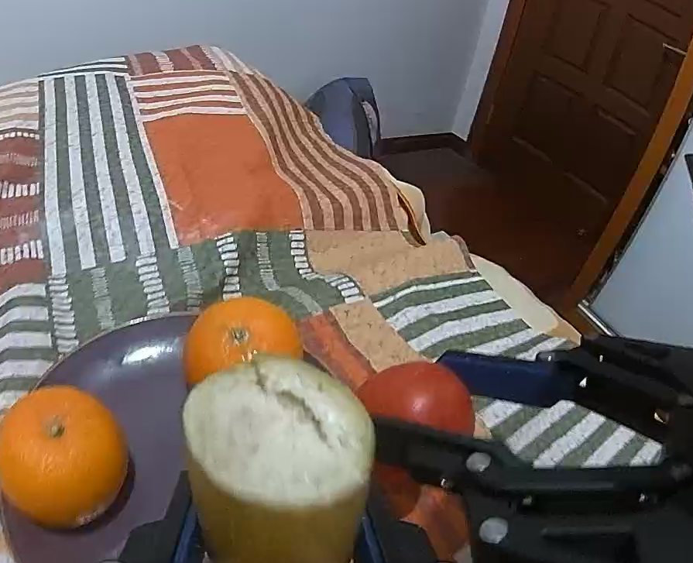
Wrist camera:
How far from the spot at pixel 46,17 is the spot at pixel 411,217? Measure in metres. 0.992 meters
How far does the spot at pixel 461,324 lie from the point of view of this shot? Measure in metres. 0.341 meters
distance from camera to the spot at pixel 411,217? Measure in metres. 0.515 meters
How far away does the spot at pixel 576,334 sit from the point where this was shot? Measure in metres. 0.420 meters
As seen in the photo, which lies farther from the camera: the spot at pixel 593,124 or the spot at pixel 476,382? the spot at pixel 593,124
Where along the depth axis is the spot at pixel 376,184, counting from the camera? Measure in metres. 0.496 meters
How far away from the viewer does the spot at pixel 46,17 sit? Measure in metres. 0.833 meters
